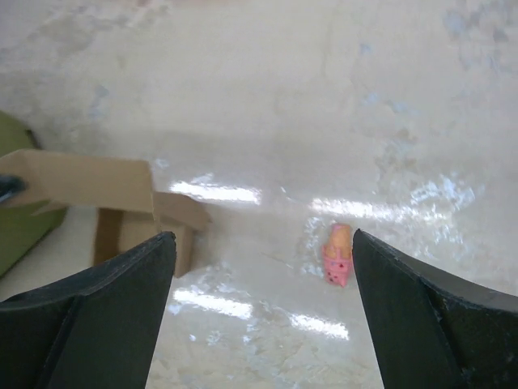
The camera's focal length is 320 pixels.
### Does moving the box at pixel <47, 173> to the image centre require decreasing its x-coordinate?
no

### Which side of the frame should the arm head for if it wants to touch the pink-and-orange toy: left or right?
right

### Bucketing x into two bins where bin 0 is the right half, which does the pink-and-orange toy fall in, column 1 or column 0?
column 0

